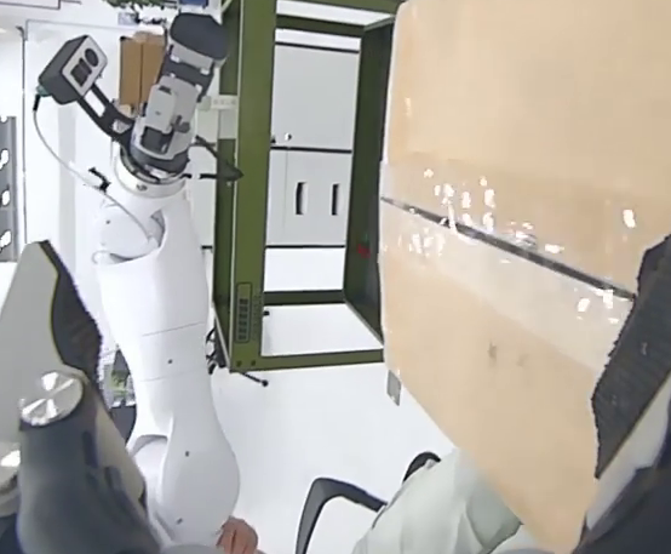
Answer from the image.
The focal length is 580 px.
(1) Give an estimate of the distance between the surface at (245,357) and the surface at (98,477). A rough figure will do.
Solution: 95cm
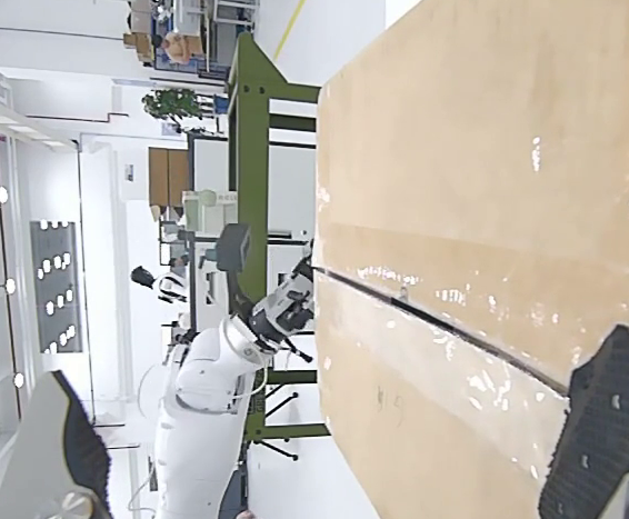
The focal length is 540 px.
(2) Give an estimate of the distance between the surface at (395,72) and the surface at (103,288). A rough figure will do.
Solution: 676cm
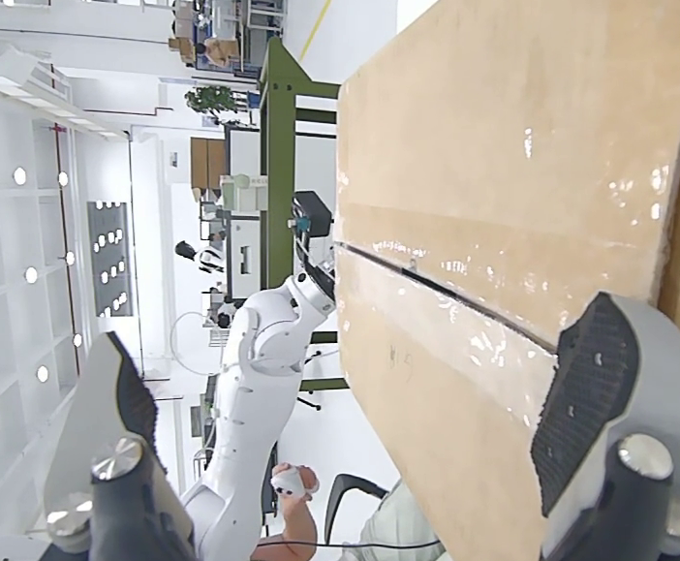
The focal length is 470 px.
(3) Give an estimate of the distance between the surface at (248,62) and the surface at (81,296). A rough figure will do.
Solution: 397cm
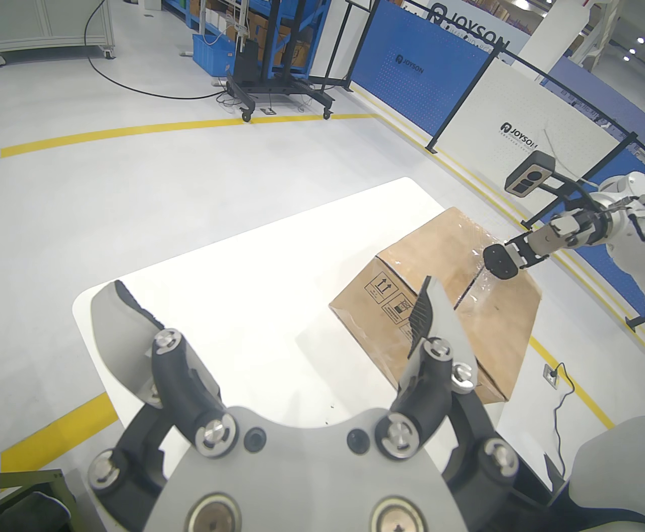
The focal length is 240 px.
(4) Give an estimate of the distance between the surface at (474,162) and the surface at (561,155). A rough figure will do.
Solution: 78cm
